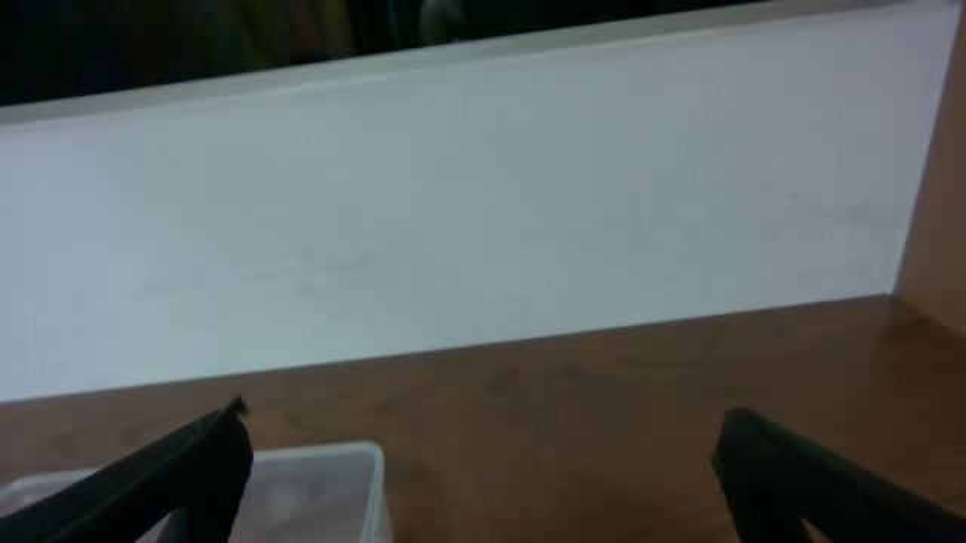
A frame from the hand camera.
gripper has to go left to reach the container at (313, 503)? Answer yes or no.
Yes.
In the wrist camera, up or down from the end effector centerline, how far is the container (mm)? No need to be exact. Don't use digits.
Down: two hundred sixty-seven millimetres.
